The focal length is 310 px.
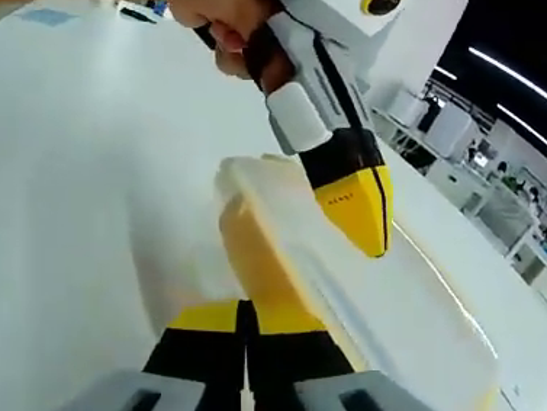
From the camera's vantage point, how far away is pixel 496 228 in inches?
66.20

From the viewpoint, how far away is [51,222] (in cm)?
16.8

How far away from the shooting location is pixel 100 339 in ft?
0.445

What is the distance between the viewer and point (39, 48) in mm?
345

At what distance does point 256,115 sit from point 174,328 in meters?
0.520

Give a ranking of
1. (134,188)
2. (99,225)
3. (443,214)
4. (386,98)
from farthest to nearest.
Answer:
(386,98) > (443,214) > (134,188) > (99,225)

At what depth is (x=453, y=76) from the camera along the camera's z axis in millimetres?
5018

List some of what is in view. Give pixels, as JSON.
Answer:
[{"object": "yellow latch", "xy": [257, 247]}]

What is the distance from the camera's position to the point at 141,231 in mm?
212

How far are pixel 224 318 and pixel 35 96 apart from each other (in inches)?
13.32

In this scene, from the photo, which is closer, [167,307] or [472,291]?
[167,307]

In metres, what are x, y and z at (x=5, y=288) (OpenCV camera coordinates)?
(-0.145, 0.053, 0.116)

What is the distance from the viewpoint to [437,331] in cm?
28.6

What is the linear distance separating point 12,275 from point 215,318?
0.430 feet

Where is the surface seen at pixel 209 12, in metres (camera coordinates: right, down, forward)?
(-0.034, -0.107, 0.144)

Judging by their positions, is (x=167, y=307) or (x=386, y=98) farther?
(x=386, y=98)

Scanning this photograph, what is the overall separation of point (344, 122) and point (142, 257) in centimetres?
15.4

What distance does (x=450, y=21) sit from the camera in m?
2.664
